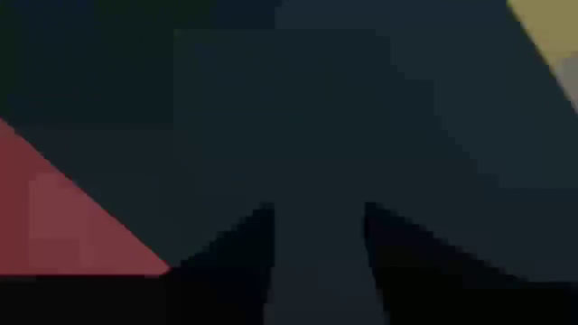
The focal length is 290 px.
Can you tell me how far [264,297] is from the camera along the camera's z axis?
0.08 metres

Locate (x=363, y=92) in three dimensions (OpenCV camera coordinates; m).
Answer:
(0.034, -0.033, 0.135)

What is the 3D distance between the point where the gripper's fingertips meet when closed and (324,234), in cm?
5.0

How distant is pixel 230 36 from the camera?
0.13m

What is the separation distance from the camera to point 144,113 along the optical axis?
13.6 cm

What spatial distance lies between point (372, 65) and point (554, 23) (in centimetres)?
10.9

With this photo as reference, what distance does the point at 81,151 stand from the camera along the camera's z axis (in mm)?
140

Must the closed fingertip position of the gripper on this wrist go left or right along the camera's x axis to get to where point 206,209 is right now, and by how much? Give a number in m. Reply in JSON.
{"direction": "left", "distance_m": 0.054}

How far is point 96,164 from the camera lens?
142mm

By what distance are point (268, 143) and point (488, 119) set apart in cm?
10.8

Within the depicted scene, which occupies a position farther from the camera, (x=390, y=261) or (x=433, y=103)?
(x=433, y=103)

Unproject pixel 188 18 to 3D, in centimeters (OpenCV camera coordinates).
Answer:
(-4.5, -6.4, 12.8)

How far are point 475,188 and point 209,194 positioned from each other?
13.6 cm

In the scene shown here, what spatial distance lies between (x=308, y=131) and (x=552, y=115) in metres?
0.12

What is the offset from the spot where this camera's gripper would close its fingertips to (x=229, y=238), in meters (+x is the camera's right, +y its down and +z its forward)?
(-0.026, 0.000, -0.035)

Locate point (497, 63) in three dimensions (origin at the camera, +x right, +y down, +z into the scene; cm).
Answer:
(9.8, -4.7, 13.6)

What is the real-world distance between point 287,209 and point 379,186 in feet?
0.16

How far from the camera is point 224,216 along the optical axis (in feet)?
0.50

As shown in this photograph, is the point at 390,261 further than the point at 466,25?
No

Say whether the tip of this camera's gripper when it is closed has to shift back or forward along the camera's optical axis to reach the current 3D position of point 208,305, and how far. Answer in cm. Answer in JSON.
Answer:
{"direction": "back", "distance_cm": 6.4}

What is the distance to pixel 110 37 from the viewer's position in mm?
128

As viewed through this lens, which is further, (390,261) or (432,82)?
(432,82)

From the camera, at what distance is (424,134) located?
142 mm

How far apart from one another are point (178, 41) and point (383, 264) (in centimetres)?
12.1

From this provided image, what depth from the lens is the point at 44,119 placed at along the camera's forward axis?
13.7 cm
